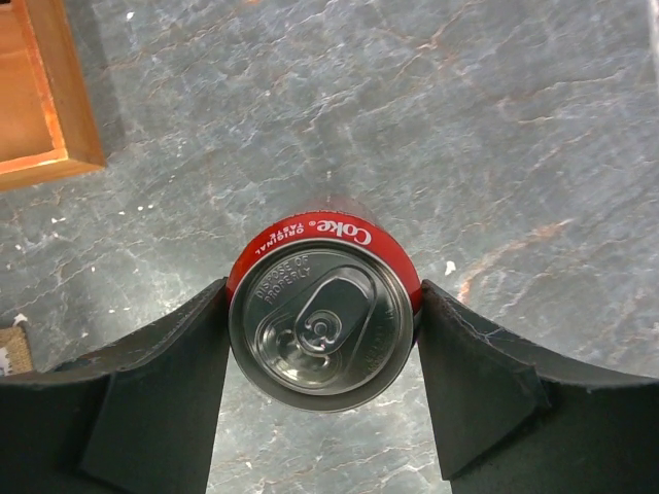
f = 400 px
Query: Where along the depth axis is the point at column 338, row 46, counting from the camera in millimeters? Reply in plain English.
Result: That's 283 mm.
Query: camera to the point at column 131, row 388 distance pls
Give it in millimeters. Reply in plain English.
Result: Around 69 mm.
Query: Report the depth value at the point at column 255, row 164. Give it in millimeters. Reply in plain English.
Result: Looks like 286 mm.
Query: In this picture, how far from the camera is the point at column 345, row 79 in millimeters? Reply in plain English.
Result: 285 mm from the camera.
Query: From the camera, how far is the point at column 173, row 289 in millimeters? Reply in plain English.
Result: 289 mm.
